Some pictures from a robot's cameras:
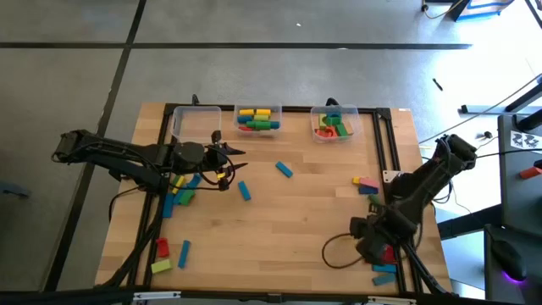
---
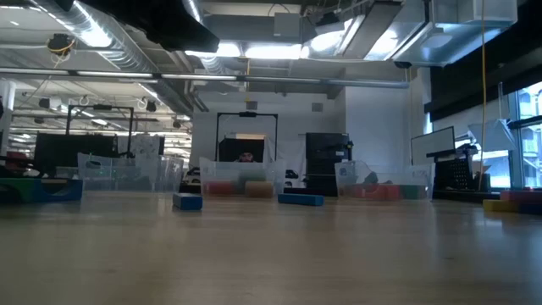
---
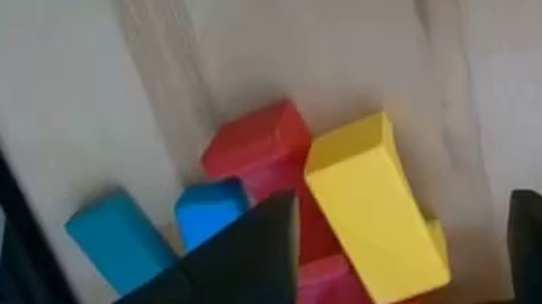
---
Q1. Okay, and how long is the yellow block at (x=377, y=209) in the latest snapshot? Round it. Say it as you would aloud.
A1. seven centimetres

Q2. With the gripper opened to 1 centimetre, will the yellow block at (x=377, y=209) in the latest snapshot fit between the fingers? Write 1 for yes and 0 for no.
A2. 0

